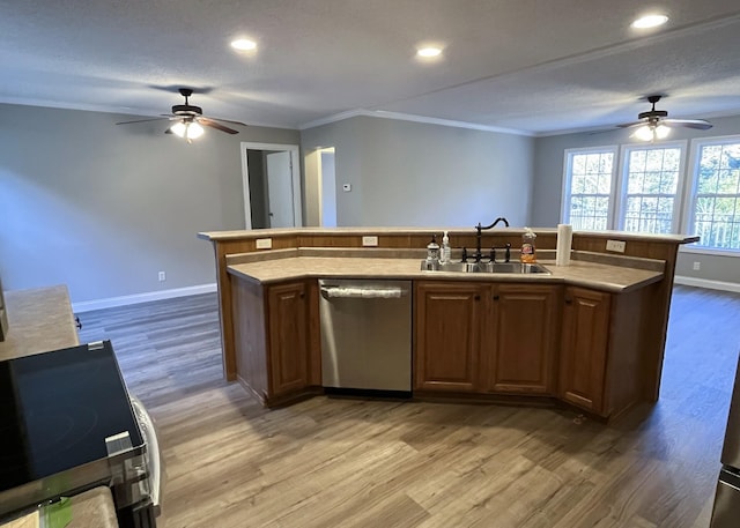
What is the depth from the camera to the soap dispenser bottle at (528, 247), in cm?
290.3
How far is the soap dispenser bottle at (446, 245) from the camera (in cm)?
306.0
